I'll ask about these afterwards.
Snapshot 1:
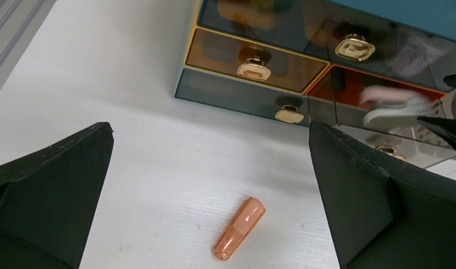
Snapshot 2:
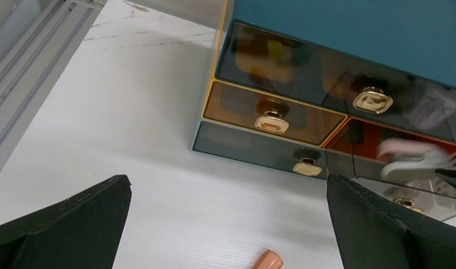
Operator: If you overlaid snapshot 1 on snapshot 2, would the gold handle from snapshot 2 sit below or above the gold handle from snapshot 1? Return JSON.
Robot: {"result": "below"}
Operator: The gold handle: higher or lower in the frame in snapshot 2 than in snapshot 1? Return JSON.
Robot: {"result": "lower"}
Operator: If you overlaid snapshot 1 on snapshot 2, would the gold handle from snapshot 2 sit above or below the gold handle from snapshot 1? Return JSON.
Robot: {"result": "below"}
